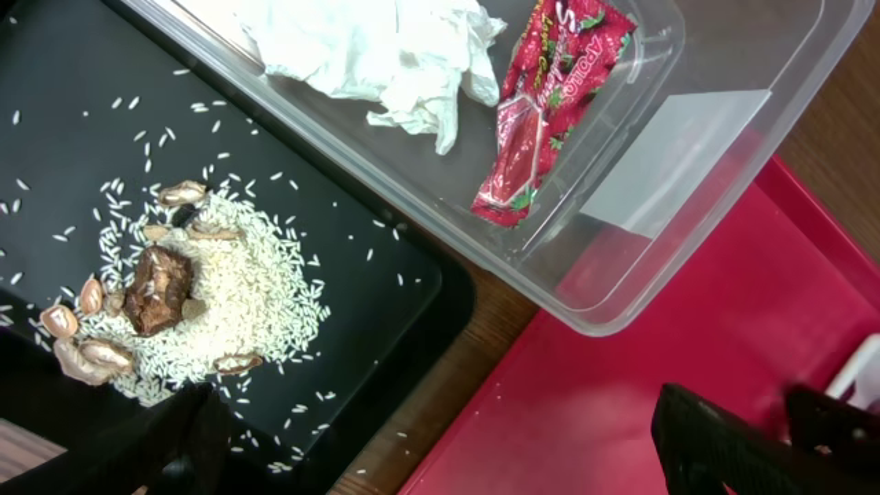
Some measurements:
Prompt: In gripper-forward terms, how far away is the crumpled napkin at (385, 50) from the tips?
Options: 7.4 centimeters | 15.2 centimeters
Response: 15.2 centimeters

Prompt: In gripper-forward terms, how far away is the red wrapper at (542, 102) from the tips?
Options: 11.7 centimeters | 17.5 centimeters
Response: 17.5 centimeters

Prompt: With respect to the gripper, is the crumpled napkin at (385, 50) located on the left or on the right?
Options: left | right
Response: left

